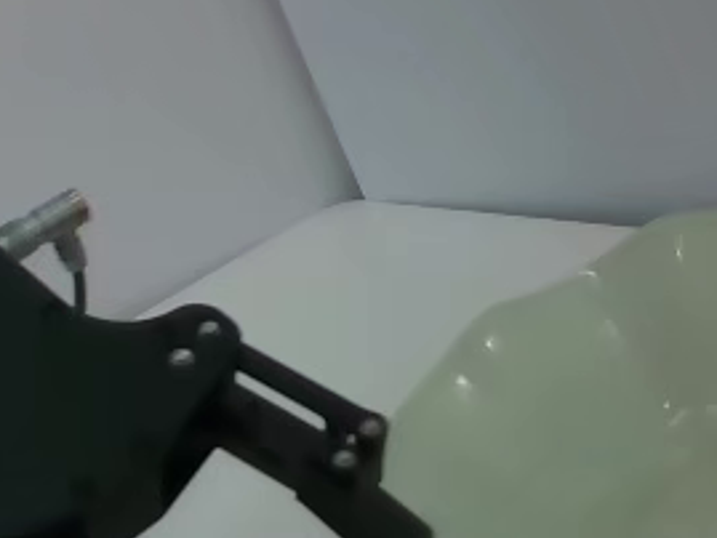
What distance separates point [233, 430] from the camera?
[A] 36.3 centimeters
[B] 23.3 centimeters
[A]
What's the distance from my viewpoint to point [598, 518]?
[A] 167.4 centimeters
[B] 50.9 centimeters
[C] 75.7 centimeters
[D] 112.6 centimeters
[B]
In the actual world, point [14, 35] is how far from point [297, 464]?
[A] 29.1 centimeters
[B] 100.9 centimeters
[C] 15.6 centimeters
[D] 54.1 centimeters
[D]
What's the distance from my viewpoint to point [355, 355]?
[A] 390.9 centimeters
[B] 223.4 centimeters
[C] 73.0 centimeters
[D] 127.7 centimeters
[C]
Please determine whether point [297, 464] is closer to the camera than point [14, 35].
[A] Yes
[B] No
[A]
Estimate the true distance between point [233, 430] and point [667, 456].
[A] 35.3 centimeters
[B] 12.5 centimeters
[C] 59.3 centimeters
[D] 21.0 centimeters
[D]
